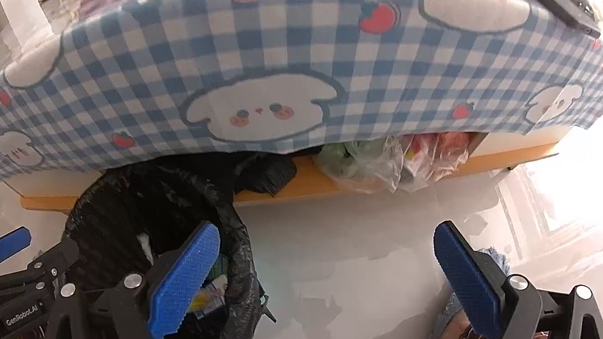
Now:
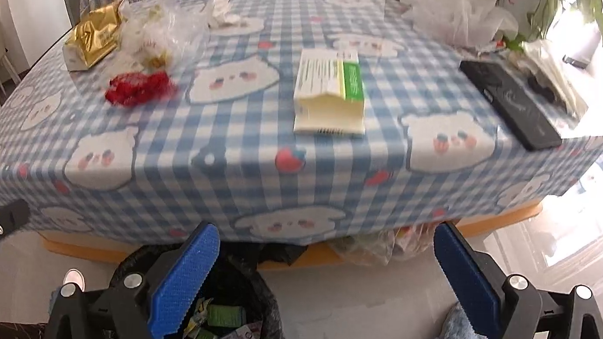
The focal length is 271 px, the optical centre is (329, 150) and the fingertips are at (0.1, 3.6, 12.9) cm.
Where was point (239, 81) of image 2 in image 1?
out of view
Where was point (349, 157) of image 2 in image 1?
out of view
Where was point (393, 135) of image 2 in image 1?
out of view
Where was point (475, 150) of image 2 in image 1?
[508, 7]
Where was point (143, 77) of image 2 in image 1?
out of view
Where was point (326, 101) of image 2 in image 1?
out of view
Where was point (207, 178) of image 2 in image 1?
[140, 27]
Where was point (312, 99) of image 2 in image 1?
out of view
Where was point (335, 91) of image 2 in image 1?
out of view
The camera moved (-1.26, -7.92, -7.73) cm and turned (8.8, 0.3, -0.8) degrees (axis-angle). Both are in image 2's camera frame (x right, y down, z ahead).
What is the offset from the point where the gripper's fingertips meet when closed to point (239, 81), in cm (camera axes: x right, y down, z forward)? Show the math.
In image 1: out of view, so can't triangulate
Depth by eye ≈ 27.0 cm
Right of the camera ≈ -9.6 cm
Down from the camera ≈ -7.3 cm
Offset = (right, down, depth) - fingertips = (-9.6, -7.3, 27.0) - (0.1, 3.6, 12.9) = (-9.7, -10.9, 14.1) cm
Is that point where the fingertips would close? no
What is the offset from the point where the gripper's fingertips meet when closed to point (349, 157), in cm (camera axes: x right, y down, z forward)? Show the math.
In image 1: out of view, so can't triangulate
Depth by eye ≈ 21.6 cm
Right of the camera = (x - centre x) · depth / focal length = (349 - 329) · 21.6 / 271 = 1.6 cm
Down from the camera = (y - centre y) · depth / focal length = (157 - 150) · 21.6 / 271 = 0.6 cm
Offset = (right, down, depth) - fingertips = (1.6, 0.6, 21.6) - (0.1, 3.6, 12.9) = (1.5, -3.0, 8.7) cm
Is that point where the fingertips would close? no
